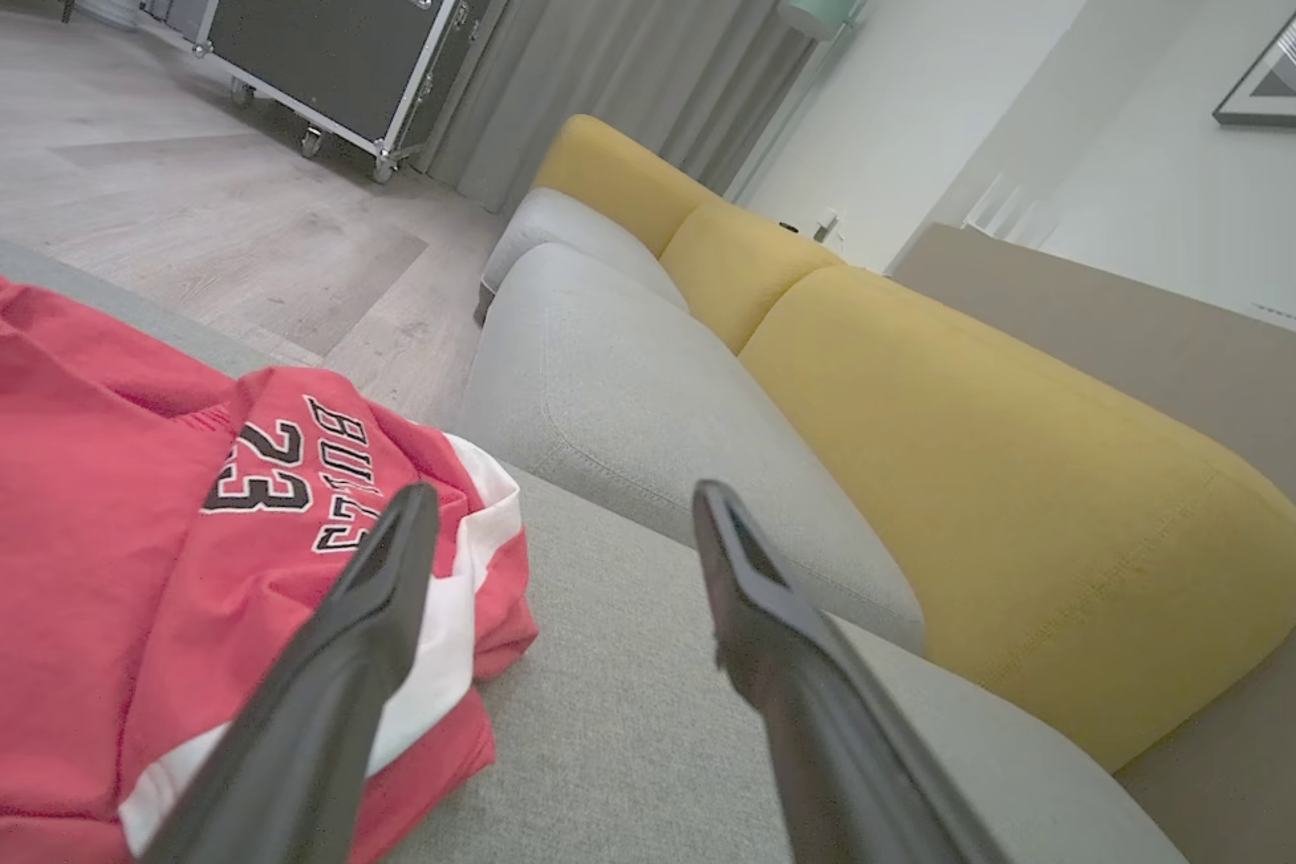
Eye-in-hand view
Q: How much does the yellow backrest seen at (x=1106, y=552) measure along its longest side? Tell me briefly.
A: Physically, the yellow backrest seen at (x=1106, y=552) is about 1096mm in length.
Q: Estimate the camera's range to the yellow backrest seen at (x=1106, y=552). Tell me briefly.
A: The range from the camera to the yellow backrest seen at (x=1106, y=552) is 683mm.
